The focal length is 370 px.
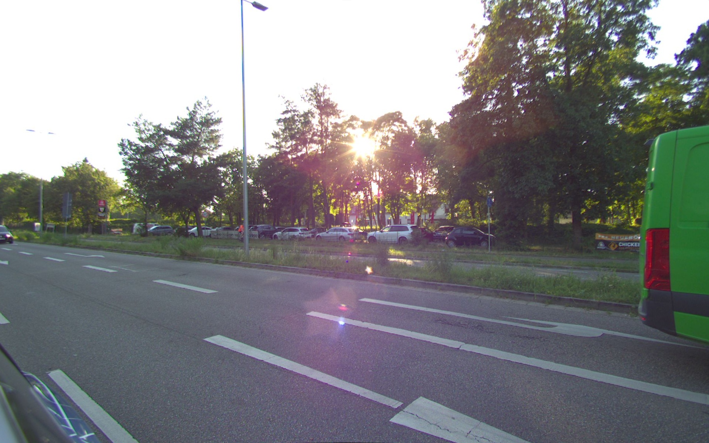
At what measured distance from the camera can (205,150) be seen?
4100cm

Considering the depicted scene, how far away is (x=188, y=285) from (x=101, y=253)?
15794 millimetres

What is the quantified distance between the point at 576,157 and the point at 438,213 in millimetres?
57274

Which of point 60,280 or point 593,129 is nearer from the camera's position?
point 60,280

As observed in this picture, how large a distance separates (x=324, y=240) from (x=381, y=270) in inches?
946

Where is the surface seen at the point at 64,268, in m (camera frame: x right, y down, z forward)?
(-10.26, 1.70, 13.31)

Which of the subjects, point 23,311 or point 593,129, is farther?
point 593,129

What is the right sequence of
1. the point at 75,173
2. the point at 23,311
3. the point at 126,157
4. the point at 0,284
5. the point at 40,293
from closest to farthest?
the point at 23,311 < the point at 40,293 < the point at 0,284 < the point at 126,157 < the point at 75,173

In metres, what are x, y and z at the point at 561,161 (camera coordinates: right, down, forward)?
(11.98, -3.20, 20.80)

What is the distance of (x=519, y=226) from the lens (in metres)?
24.3

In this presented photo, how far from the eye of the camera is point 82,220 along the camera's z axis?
215ft

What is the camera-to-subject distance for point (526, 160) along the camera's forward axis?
19109 millimetres

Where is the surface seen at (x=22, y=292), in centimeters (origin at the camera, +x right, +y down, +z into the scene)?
(-758, 162, 855)

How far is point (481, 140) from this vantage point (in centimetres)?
1989

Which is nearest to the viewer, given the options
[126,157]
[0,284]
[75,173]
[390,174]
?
[0,284]

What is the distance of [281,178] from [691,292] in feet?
190

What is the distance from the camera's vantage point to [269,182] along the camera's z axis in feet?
181

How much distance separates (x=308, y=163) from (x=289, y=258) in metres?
37.7

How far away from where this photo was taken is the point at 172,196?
3555 cm

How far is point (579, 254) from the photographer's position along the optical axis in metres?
20.1

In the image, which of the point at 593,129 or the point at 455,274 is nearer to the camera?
the point at 455,274

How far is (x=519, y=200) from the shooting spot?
2350 centimetres

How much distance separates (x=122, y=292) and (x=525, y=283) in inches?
343
